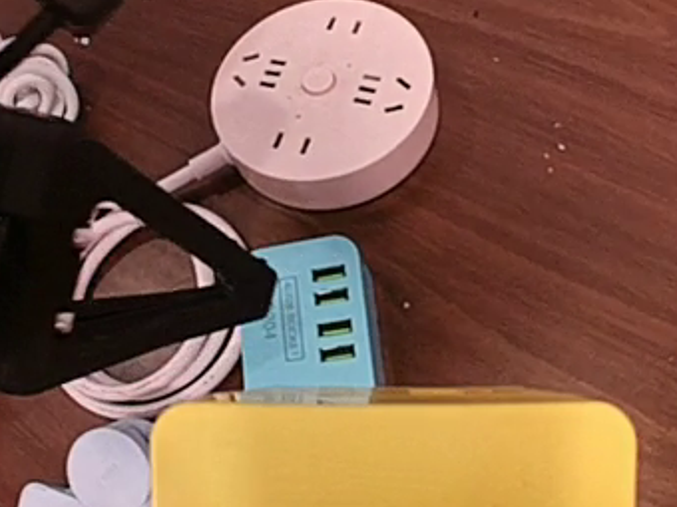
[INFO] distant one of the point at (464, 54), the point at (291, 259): The point at (464, 54)
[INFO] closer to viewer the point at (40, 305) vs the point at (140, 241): The point at (40, 305)
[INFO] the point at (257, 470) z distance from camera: 7.5cm
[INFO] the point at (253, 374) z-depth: 24.7cm
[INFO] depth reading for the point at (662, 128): 28.4cm
